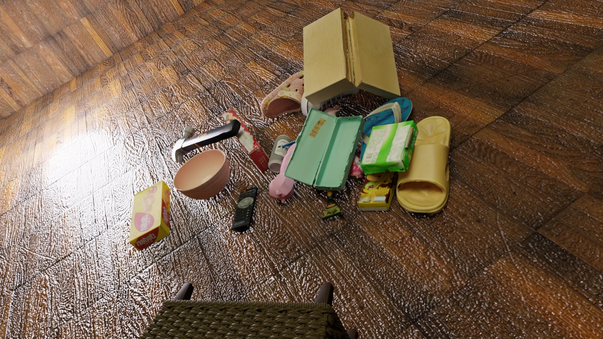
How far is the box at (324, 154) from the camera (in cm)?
94.5
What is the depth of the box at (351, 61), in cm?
112.8
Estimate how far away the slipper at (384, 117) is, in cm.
97.4
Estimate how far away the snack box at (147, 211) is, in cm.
112.3
